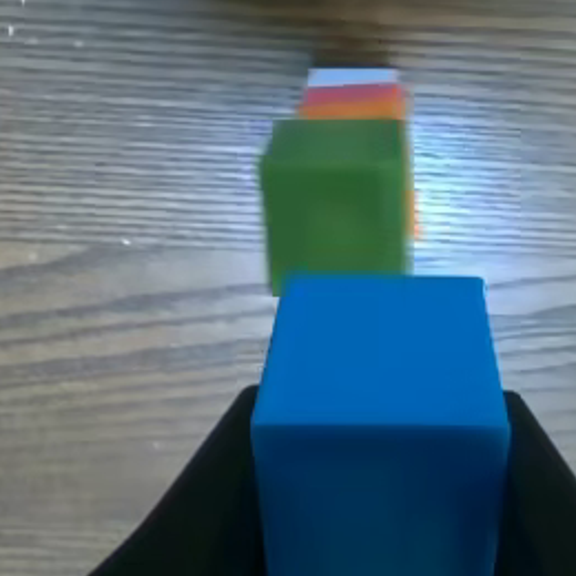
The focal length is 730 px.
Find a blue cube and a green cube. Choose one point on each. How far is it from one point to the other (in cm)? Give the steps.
Blue cube: pixel (379, 382), depth ≈ 8.5 cm
Green cube: pixel (333, 200), depth ≈ 12.6 cm
Offset in the image plane ≈ 2.3 cm
Depth offset = 12.6 − 8.5 = 4.1 cm
Distance = √(offset in the image plane² + depth offset²) = √(2.3² + 4.1²) = 4.7 cm
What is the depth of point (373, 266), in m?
0.129
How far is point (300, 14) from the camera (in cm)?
21.4
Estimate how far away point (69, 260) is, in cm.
24.1
